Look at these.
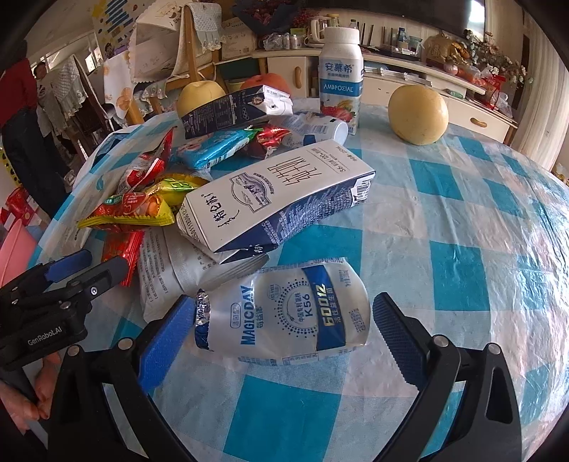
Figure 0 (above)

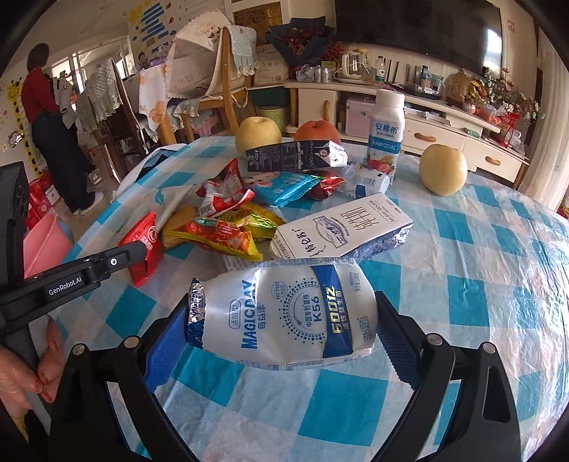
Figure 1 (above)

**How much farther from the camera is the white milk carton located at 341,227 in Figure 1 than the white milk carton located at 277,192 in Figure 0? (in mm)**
55

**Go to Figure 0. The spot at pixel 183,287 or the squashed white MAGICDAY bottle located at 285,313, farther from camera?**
spot at pixel 183,287

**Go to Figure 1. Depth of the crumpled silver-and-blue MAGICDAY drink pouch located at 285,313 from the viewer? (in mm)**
97

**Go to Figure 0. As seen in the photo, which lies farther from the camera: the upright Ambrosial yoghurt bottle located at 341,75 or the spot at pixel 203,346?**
upright Ambrosial yoghurt bottle located at 341,75

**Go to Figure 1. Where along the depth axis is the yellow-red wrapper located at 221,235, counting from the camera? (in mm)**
165

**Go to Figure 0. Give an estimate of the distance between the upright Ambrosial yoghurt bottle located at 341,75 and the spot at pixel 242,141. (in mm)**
135

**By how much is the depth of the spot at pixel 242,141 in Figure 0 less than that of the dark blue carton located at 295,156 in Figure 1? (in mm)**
76

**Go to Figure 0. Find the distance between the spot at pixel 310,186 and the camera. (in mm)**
138

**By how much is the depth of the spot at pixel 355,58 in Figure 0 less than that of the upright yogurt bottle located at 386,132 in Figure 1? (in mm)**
79

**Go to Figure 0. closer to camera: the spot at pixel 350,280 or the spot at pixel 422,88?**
spot at pixel 350,280

